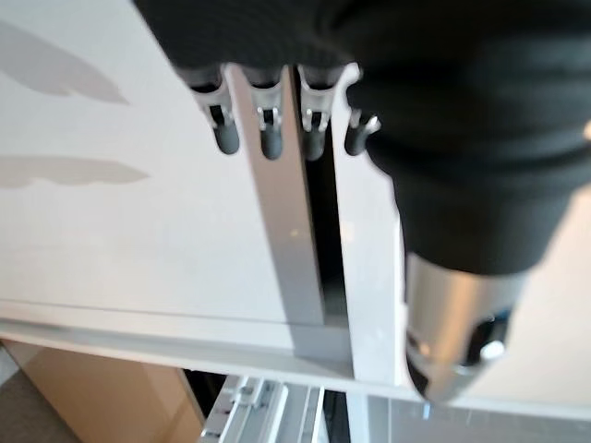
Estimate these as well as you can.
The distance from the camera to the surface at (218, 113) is 5.6 in.
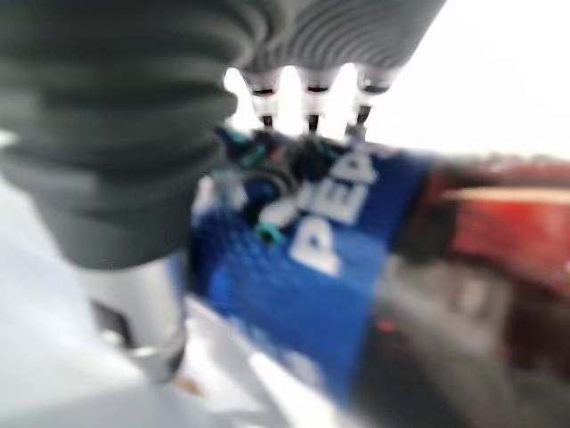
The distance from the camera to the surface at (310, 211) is 4.1 in.
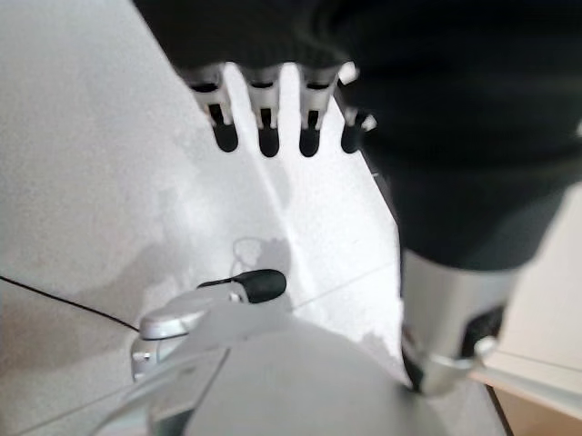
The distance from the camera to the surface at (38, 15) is 27.1 in.
